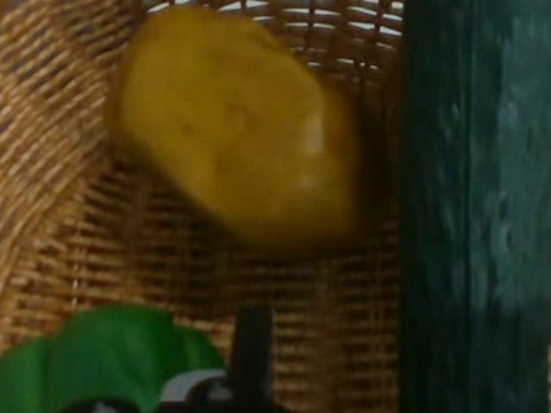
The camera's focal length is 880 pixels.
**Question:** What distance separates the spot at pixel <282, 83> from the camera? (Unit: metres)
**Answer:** ~0.230 m

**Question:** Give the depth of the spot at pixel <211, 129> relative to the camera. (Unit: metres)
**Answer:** ~0.231 m

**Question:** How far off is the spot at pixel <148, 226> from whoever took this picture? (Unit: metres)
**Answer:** ~0.293 m

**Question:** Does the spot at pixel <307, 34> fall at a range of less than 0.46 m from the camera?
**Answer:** yep

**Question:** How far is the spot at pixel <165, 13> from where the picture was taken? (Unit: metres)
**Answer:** ~0.247 m

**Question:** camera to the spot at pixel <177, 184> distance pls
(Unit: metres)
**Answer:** ~0.233 m

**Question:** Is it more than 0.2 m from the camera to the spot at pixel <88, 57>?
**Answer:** yep

